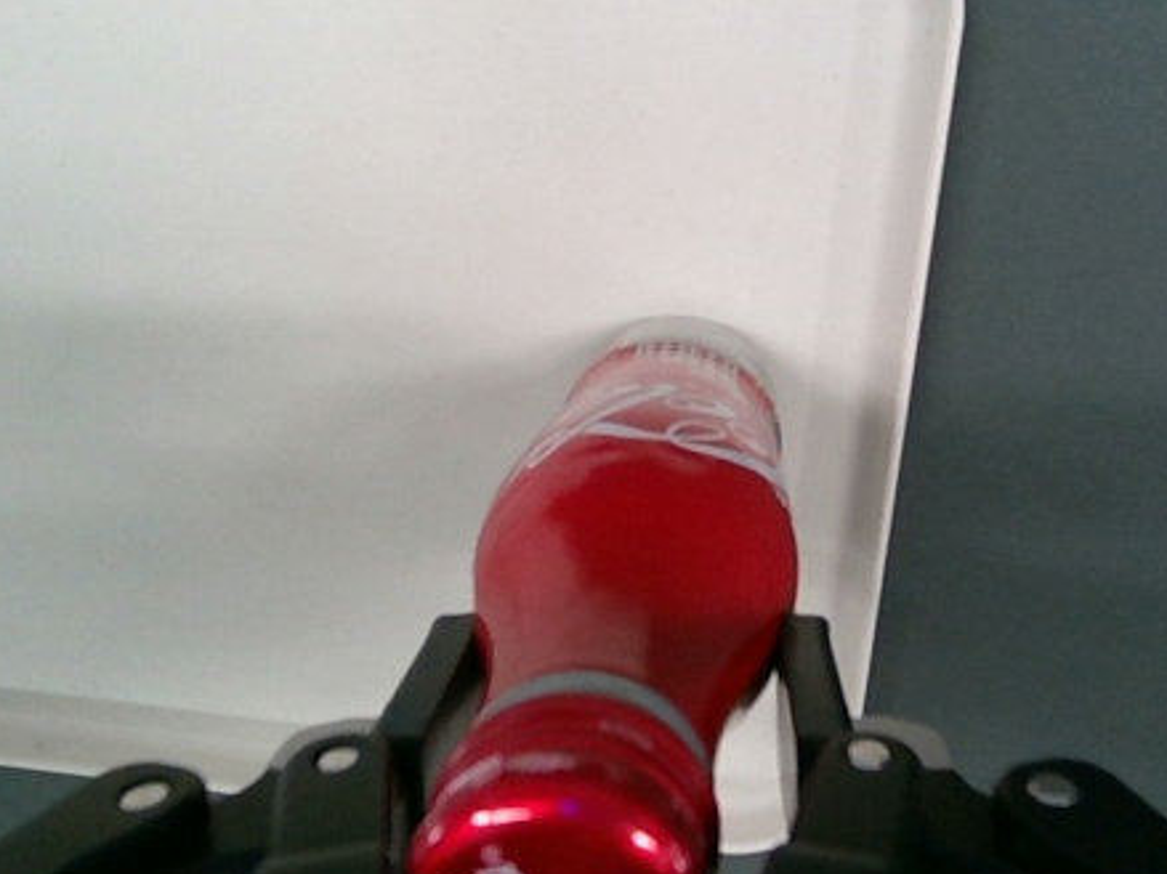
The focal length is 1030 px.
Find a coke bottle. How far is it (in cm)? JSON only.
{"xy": [647, 569], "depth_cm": 13.6}
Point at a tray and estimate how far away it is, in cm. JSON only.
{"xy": [219, 187], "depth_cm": 27.2}
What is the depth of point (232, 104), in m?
0.27
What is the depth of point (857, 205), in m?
0.27
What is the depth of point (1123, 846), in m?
0.09
